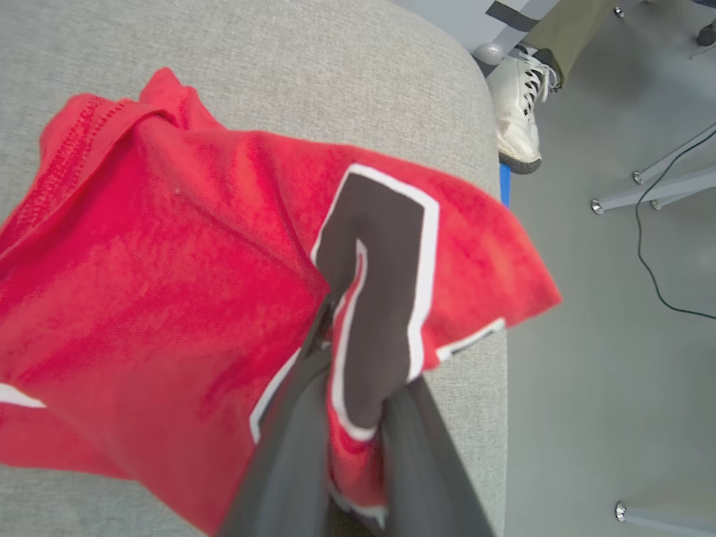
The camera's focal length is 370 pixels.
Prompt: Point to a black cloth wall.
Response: No black cloth wall in view, so I can't say.

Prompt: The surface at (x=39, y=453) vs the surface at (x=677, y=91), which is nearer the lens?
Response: The surface at (x=39, y=453)

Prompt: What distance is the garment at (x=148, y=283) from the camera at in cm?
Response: Around 15.4cm

